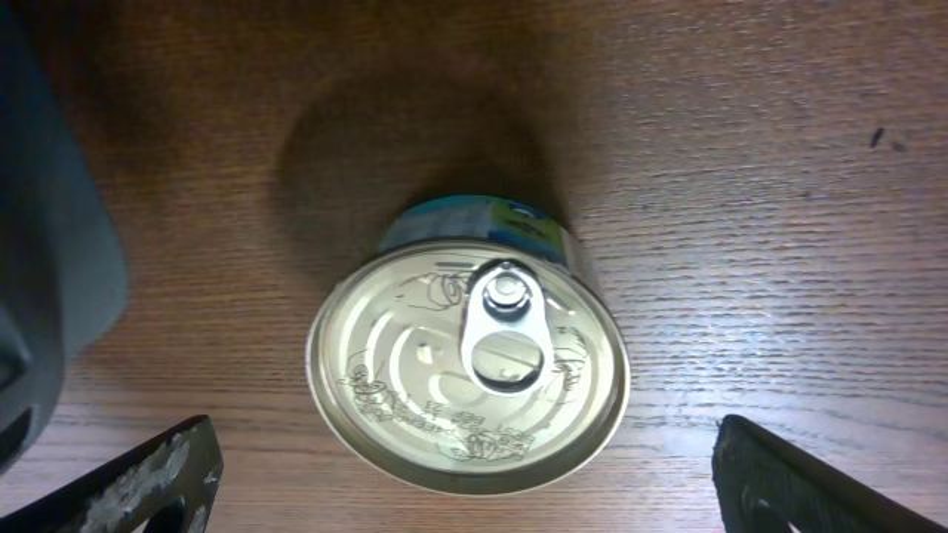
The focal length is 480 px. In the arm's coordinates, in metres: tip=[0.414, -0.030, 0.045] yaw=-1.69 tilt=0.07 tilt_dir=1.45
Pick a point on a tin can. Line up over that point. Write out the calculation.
Tin can: at (468, 369)
Going straight down, the gripper lands at: (475, 374)
Offset right in the image ≈ -0.002 m
Offset up in the image ≈ 0.002 m
Image right, in the arm's axes = (cos(yaw), sin(yaw)) = (cos(-1.69), sin(-1.69)) = (-0.119, -0.993)
Image up, in the arm's axes = (-sin(yaw), cos(yaw)) = (0.993, -0.119)
Move = offset right × image right + offset up × image up = -0.002 × (-0.119, -0.993) + 0.002 × (0.993, -0.119) = (0.002, 0.002) m
Goal = tip + move = (0.414, -0.030) + (0.002, 0.002) = (0.416, -0.028) m
Length of the move = √(0.002² + 0.002²) = 0.003 m
Lined up before the move (within 0.02 m)? 0.003 < 0.02, so yes
